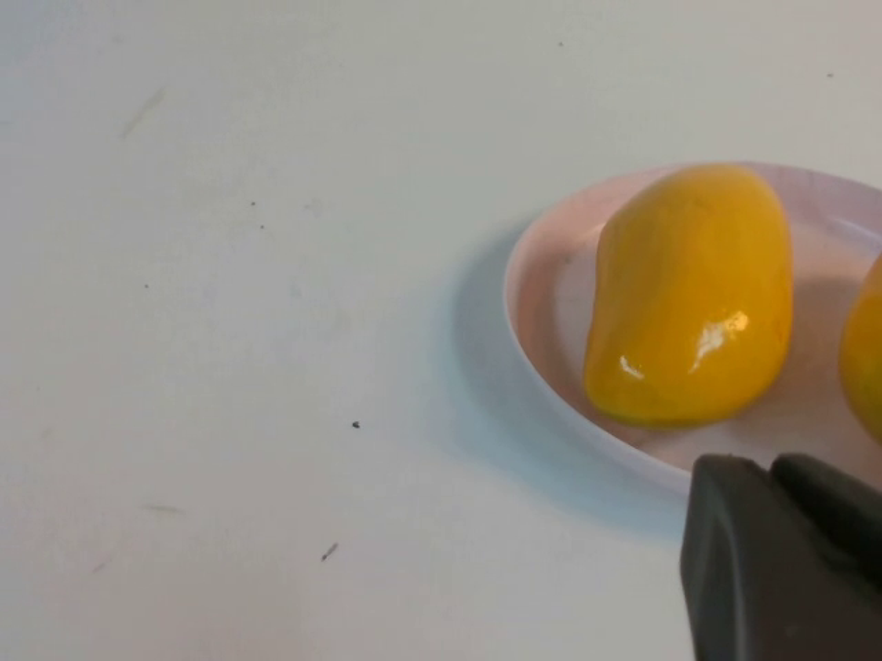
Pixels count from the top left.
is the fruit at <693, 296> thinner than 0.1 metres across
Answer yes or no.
Yes.
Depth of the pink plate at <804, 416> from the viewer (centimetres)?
About 28.2 centimetres.
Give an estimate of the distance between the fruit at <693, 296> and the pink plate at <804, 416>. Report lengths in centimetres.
About 7.0 centimetres.
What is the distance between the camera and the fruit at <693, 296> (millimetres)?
About 248 millimetres.
